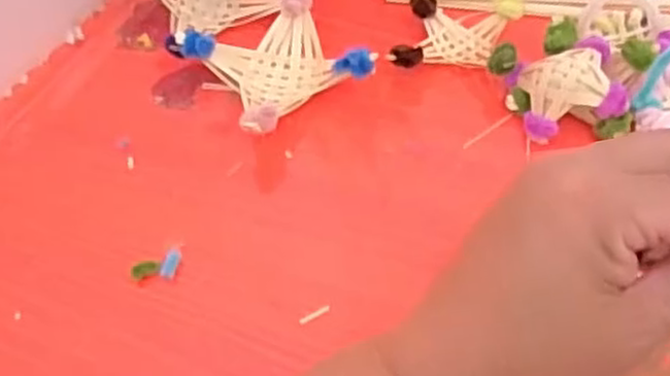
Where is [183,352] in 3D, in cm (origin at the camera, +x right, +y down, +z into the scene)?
(-6.5, 7.1, 33.8)

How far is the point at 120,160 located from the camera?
0.419 metres

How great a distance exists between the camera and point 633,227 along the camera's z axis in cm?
21.3

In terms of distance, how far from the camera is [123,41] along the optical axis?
0.486 meters

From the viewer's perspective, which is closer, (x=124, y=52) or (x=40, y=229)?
(x=40, y=229)

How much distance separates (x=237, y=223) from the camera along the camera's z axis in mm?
388

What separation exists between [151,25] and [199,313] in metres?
0.220

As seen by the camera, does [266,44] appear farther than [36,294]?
Yes

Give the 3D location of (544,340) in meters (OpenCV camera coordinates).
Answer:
(0.058, 0.042, 0.212)

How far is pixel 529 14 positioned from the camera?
0.447 metres

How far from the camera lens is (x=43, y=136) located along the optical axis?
0.434 m

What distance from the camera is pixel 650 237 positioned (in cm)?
21.4

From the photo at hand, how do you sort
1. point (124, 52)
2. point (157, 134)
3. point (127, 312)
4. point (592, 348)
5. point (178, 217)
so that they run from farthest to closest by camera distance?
point (124, 52) → point (157, 134) → point (178, 217) → point (127, 312) → point (592, 348)

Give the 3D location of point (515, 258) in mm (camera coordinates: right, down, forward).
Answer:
(51, 20, 216)

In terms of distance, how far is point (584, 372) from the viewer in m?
0.218

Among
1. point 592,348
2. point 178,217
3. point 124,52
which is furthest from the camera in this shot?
point 124,52

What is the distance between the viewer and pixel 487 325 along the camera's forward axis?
0.707ft

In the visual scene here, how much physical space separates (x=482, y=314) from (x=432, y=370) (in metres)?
0.022

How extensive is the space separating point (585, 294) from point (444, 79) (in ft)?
0.838

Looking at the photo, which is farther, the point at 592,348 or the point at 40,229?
the point at 40,229

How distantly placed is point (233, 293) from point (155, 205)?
71 millimetres

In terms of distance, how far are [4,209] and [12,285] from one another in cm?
5.3

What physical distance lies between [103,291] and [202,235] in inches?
2.06
